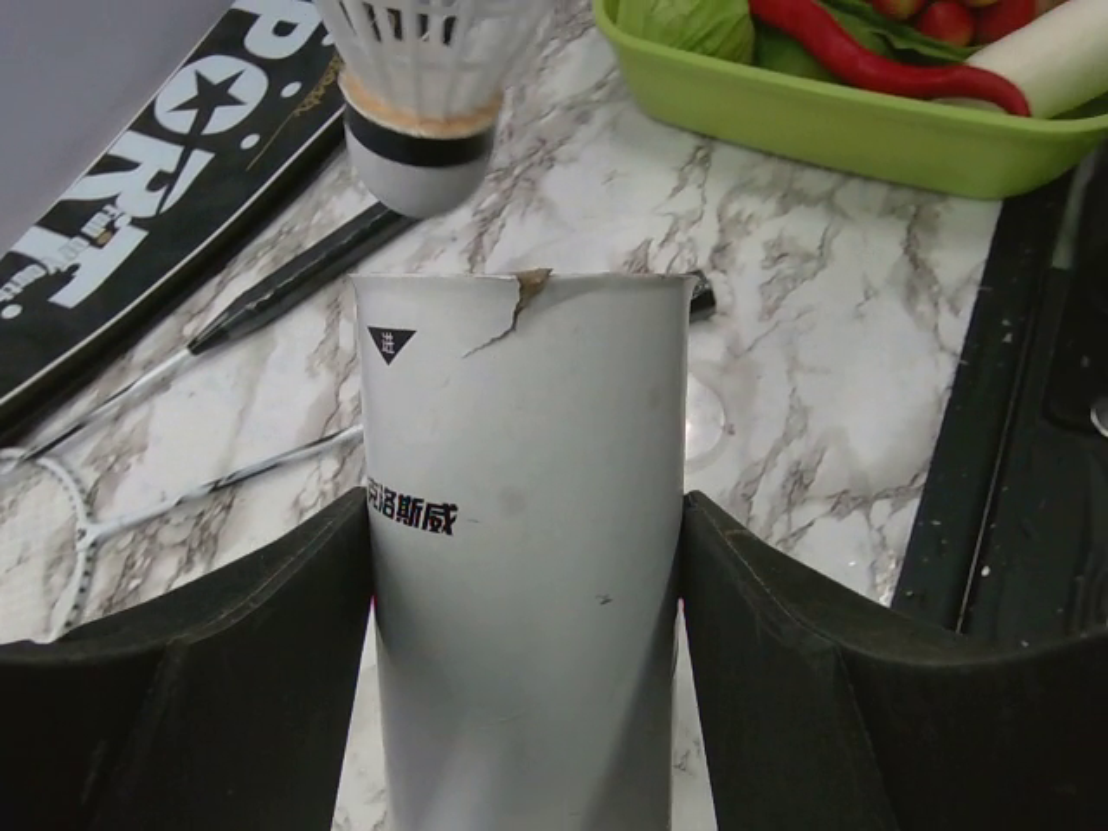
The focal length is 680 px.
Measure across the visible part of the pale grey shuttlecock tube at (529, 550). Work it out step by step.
True size ≈ 5.6 cm
Edge pixels: (373, 550), (677, 550)
Size in pixels = 677 - 373 = 304 px
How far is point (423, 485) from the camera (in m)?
0.11
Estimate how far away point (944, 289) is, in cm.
42.1
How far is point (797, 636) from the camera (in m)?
0.08
